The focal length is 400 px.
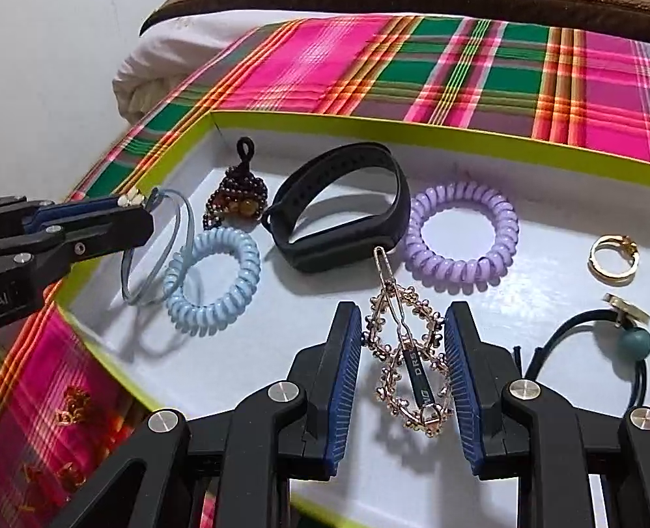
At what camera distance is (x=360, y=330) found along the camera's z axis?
0.386 feet

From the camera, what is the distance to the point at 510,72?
22.3 cm

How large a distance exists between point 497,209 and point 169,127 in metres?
0.27

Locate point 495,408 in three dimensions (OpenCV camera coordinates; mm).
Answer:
(33, 30, 73)

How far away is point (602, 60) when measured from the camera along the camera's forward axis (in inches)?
8.01

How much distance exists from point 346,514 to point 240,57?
0.38 meters

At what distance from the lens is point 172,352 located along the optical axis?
0.18 meters

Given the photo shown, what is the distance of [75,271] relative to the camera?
0.19 meters

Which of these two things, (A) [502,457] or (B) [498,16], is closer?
(A) [502,457]

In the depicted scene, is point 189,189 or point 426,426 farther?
point 189,189

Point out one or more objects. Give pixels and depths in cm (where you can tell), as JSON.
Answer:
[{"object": "purple coil tie", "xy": [461, 237]}, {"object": "teal bead tie", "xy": [630, 338]}, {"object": "brown beaded charm", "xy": [236, 194], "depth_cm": 19.8}, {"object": "gold flower hair clip", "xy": [409, 364], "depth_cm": 12.6}, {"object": "blue coil tie", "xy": [213, 279]}, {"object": "black band", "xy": [337, 208]}]

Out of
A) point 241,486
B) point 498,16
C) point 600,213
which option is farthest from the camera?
point 498,16

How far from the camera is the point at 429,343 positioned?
0.441 ft

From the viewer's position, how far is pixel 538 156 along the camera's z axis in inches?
5.68

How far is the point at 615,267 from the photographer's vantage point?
0.429 ft

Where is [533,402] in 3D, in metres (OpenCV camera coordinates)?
(0.041, 0.030, 0.071)

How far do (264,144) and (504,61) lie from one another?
17.3 centimetres

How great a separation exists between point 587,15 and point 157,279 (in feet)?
1.50
